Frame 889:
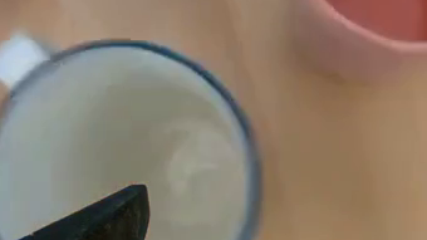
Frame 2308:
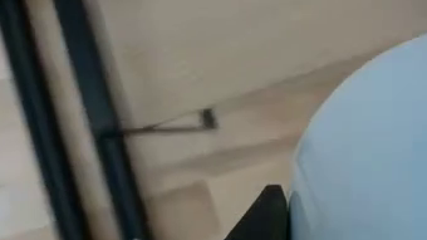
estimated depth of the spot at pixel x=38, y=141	14.4 inches
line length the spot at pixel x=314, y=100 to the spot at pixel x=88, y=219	8.7 inches
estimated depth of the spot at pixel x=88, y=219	14.4 inches
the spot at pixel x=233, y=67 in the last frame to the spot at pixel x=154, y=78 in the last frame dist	2.7 inches
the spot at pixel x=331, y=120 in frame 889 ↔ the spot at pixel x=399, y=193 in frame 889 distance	2.2 inches
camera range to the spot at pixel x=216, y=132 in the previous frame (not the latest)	8.9 inches
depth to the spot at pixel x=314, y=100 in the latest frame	12.9 inches
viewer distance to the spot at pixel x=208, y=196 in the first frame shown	8.9 inches
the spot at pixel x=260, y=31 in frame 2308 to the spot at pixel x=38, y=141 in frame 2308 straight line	8.4 inches
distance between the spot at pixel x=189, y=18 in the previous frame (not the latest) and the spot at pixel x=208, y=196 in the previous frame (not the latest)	4.0 inches
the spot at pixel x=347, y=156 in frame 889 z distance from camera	8.6 inches
